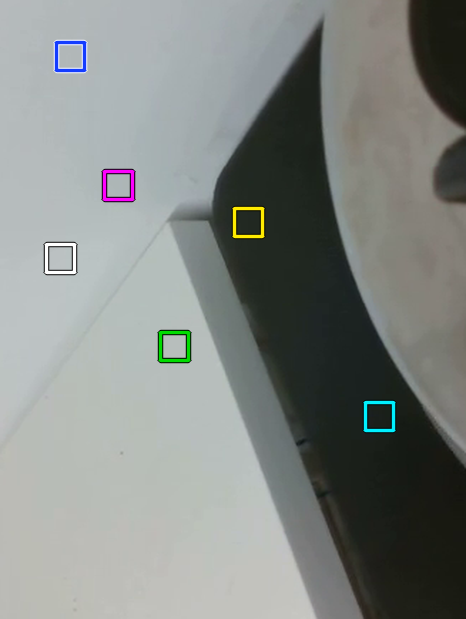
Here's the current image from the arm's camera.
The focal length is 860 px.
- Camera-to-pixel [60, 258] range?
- Approx. 24.6 inches
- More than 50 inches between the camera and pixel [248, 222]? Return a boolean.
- False
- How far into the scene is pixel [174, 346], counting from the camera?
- Approx. 24.4 inches
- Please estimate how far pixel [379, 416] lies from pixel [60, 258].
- Approx. 11.2 inches
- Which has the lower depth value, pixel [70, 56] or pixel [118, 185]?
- Pixel [70, 56]
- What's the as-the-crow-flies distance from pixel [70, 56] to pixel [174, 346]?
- Approx. 8.9 inches
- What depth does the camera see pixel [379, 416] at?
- Approx. 17.5 inches
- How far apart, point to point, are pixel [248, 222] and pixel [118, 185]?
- Approx. 3.7 inches
